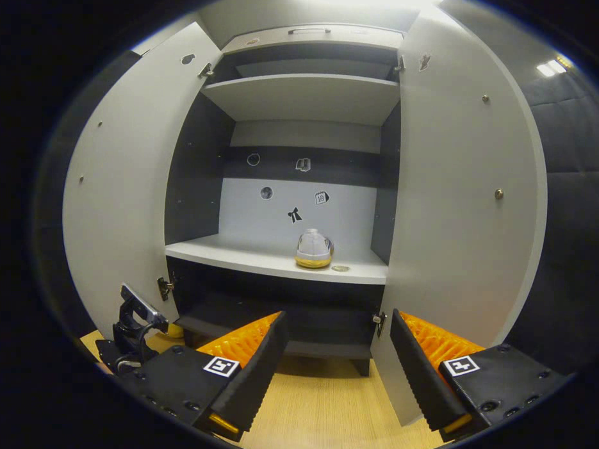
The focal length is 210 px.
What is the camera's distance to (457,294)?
12.5 cm

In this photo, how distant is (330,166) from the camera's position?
0.572m

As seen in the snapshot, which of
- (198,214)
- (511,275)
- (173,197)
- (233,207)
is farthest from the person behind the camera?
(233,207)

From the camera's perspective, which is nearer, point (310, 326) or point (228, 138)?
point (310, 326)

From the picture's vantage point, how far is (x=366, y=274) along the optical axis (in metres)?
0.335

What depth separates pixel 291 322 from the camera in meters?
0.456

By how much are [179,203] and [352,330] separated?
53.8 centimetres

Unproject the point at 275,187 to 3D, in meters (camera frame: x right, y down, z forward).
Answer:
(-0.073, -0.125, 0.603)

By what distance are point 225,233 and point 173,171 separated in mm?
307

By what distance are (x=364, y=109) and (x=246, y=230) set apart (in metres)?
0.528

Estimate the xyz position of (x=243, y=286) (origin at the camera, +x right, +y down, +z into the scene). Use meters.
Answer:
(-0.187, 0.220, 0.614)

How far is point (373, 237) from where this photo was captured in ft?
1.800

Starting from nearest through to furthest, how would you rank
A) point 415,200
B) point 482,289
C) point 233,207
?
1. point 482,289
2. point 415,200
3. point 233,207

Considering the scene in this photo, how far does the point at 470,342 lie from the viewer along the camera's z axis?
0.062 m

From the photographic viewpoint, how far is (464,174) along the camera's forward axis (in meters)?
0.130

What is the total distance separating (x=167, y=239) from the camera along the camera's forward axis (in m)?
0.400

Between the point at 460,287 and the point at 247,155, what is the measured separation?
0.650 meters

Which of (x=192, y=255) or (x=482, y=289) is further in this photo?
(x=192, y=255)

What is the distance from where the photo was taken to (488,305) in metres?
0.083

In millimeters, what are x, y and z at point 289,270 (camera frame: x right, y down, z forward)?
(-18, 89, 345)

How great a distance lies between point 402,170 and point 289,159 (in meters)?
0.382

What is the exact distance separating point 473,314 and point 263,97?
621 millimetres

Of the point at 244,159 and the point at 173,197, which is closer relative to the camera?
the point at 173,197
